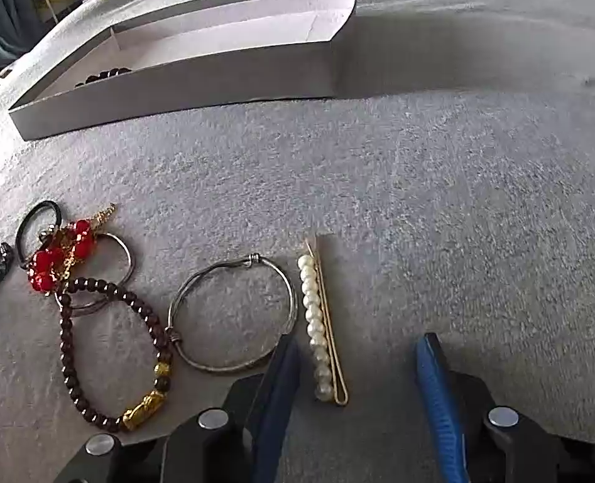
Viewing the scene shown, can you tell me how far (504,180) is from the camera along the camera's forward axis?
15.7 centimetres

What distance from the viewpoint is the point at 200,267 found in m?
0.15

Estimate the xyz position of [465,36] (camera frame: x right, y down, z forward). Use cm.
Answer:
(13.8, -18.0, 27.7)

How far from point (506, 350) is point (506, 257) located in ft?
0.13

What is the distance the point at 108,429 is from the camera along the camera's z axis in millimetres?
114

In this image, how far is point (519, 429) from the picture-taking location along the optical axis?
6.2 centimetres

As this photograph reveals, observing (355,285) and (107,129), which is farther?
(107,129)

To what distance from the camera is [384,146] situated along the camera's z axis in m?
0.18

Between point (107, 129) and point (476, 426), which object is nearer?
point (476, 426)

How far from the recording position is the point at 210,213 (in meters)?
0.17

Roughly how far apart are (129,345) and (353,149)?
136 mm

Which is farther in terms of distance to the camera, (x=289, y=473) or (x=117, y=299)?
(x=117, y=299)

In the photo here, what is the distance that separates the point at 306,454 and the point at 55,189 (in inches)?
8.80

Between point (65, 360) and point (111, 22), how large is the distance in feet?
2.04

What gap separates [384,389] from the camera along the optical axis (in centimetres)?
11.0

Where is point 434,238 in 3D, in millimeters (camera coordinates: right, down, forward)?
(53, -1, 144)

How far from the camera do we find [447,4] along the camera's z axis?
1.133 feet

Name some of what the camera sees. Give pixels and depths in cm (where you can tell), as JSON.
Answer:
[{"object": "dark bead bracelet", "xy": [115, 350]}, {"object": "silver hoop", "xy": [234, 315]}, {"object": "straight pearl hair pin", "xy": [320, 325], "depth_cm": 12.6}]
